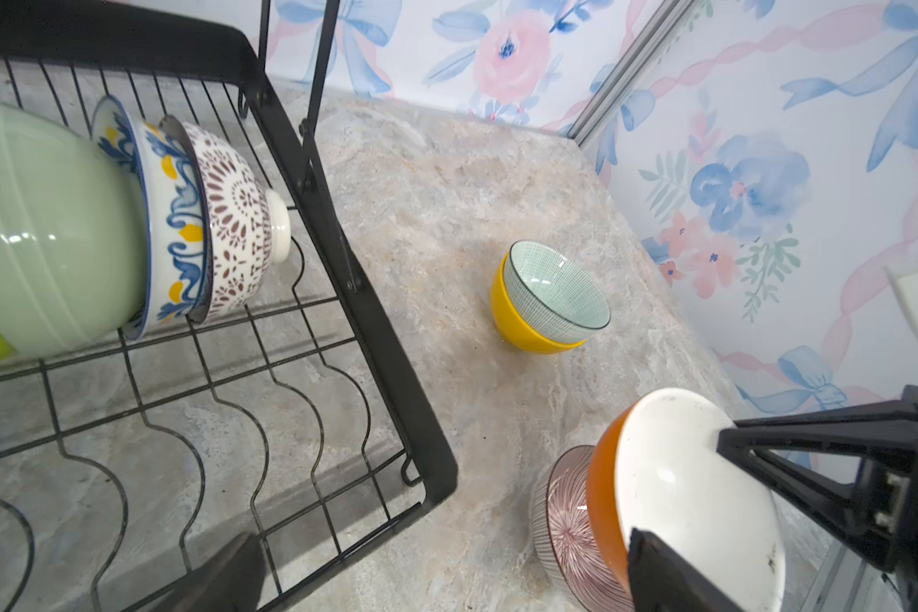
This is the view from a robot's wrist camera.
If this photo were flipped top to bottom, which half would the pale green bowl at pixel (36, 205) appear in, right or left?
Left
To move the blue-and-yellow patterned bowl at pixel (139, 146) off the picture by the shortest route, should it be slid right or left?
Left
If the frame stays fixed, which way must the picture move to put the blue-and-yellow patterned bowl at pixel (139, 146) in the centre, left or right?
Right
